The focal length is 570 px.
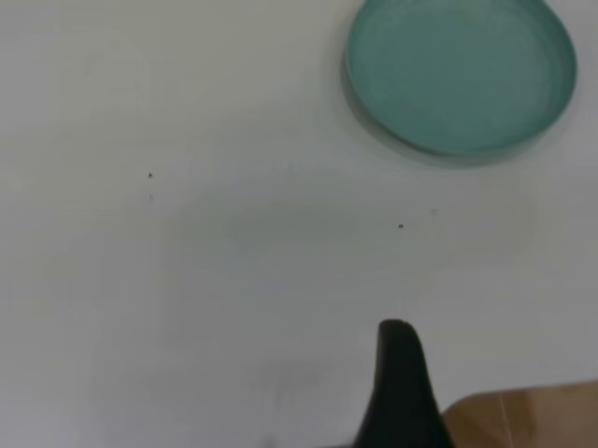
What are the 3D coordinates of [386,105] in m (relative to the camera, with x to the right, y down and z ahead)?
(0.070, -0.110, 0.499)

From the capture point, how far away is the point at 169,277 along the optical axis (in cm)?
44.7

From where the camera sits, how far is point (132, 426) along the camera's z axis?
406 millimetres

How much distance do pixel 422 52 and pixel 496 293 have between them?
22.7 centimetres

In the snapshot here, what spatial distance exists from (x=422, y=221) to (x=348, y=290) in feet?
0.278

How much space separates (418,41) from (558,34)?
0.123m

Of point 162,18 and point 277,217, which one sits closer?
point 277,217

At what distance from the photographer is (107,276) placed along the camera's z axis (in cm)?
44.6

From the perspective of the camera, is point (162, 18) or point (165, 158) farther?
point (162, 18)

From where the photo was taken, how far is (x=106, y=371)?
1.378ft

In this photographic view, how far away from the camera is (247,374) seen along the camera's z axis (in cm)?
42.0

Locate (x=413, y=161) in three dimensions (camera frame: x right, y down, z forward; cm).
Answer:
(9.2, -6.0, 48.7)

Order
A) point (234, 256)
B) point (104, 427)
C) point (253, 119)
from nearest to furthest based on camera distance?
point (104, 427) → point (234, 256) → point (253, 119)

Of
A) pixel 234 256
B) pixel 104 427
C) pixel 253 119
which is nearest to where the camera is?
pixel 104 427

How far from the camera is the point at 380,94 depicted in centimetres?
50.2

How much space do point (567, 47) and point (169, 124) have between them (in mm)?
355

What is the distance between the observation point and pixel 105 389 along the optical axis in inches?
16.34

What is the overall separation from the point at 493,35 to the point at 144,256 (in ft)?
1.203

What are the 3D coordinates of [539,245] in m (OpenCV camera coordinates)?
(0.186, 0.011, 0.459)

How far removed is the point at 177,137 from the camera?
1.617 ft

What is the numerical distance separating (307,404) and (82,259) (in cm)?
20.8

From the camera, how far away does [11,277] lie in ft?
1.460

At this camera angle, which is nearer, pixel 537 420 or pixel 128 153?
pixel 537 420
